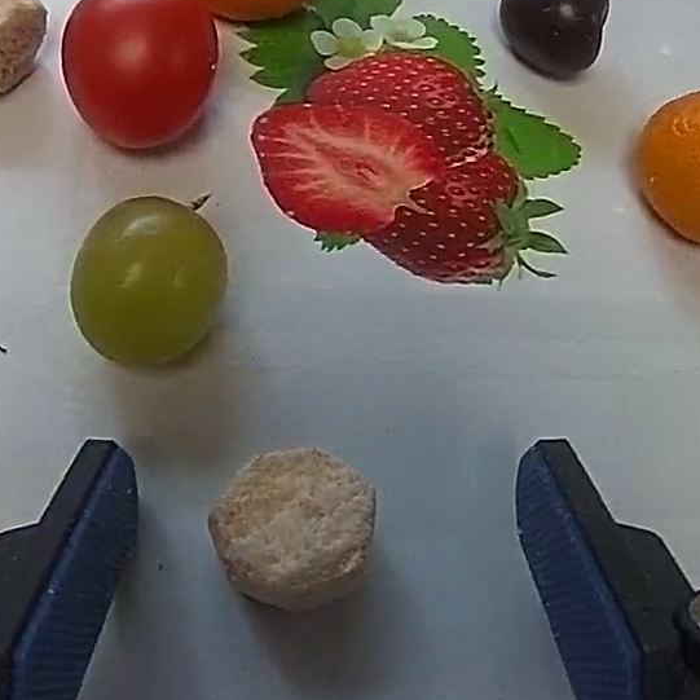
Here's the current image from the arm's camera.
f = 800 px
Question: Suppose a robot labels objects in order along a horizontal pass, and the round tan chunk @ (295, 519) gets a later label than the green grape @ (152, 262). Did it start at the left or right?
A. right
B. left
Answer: B. left

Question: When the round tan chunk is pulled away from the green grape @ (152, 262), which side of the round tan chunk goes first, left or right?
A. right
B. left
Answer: A. right

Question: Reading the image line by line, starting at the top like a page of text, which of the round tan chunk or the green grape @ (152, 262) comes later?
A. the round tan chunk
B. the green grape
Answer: A. the round tan chunk

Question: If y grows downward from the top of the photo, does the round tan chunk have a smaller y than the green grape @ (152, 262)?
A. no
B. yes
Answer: A. no

